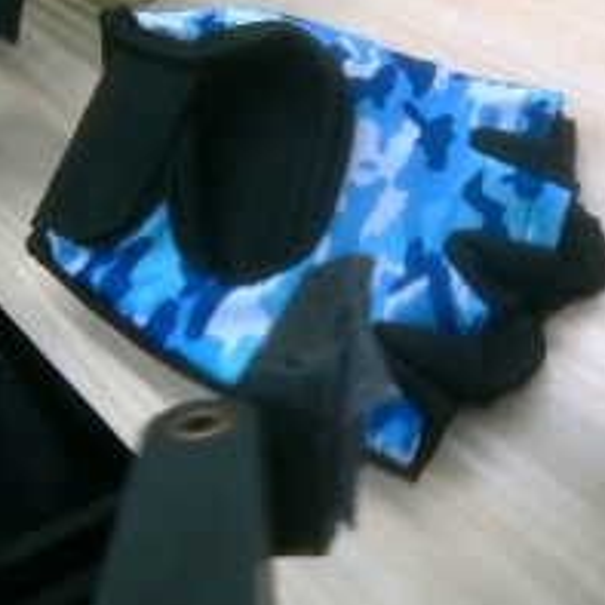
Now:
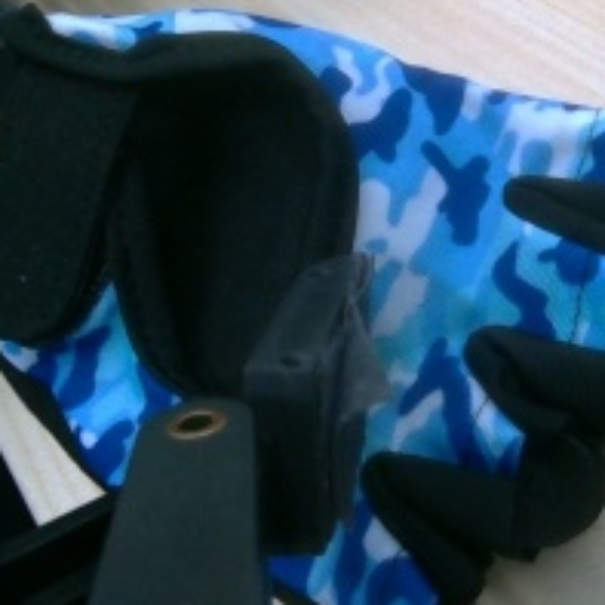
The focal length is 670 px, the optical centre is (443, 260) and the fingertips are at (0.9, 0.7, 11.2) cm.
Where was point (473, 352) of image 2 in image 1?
[450, 248]
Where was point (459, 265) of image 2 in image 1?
[433, 184]
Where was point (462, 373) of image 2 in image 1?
[443, 263]
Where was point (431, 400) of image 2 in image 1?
[418, 283]
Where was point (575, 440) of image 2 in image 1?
[524, 316]
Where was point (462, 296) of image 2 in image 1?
[436, 206]
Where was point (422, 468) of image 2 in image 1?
[409, 332]
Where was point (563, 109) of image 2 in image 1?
[507, 85]
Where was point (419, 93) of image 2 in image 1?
[401, 69]
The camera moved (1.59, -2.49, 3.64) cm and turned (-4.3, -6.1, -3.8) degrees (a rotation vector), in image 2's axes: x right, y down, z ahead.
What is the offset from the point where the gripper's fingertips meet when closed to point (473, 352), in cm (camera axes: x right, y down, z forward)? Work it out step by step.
Same point in image 1: (450, 248)
Lens distortion: small
Corrected for the turn = (450, 248) rotated by (4.3, 6.1, 3.8) degrees = (524, 200)
Parallax in y = 200 - 352 = -152 px
Pixels from centre = 200 - 260 = -60 px
Depth = (focal length · move down - pixels from centre · move ahead) / parallax = (670 · (-2.49) - (-60) · 3.64) / (-152) = (-1668.3 - (-218.4)) / (-152) = -1449.9 / (-152) = 9.5 cm
Right of the camera = (x - centre x) · depth / focal length = (473 - 443) · 9.5 / 670 = 0.4 cm
Down from the camera = (y - centre y) · depth / focal length = (352 - 260) · 9.5 / 670 = 1.3 cm
From the fingertips = (right, down, depth) - fingertips = (0.4, 1.3, 9.5) - (0.9, 0.7, 11.2) = (-0.5, 0.6, -1.7) cm
Would closing now pinch that exact spot? yes
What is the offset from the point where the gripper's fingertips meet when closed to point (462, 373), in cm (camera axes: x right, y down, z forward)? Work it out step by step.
Same point in image 1: (443, 263)
Lens distortion: small
Corrected for the turn = (443, 263) rotated by (4.3, 6.1, 3.8) degrees = (516, 215)
Parallax in y = 215 - 373 = -158 px
Pixels from centre = 215 - 260 = -45 px
Depth = (focal length · move down - pixels from centre · move ahead) / parallax = (670 · (-2.49) - (-45) · 3.64) / (-158) = (-1668.3 - (-163.8)) / (-158) = -1504.5 / (-158) = 9.5 cm
Right of the camera = (x - centre x) · depth / focal length = (462 - 443) · 9.5 / 670 = 0.3 cm
Down from the camera = (y - centre y) · depth / focal length = (373 - 260) · 9.5 / 670 = 1.6 cm
From the fingertips = (right, down, depth) - fingertips = (0.3, 1.6, 9.5) - (0.9, 0.7, 11.2) = (-0.6, 0.9, -1.7) cm
Would closing now pinch that exact spot? yes
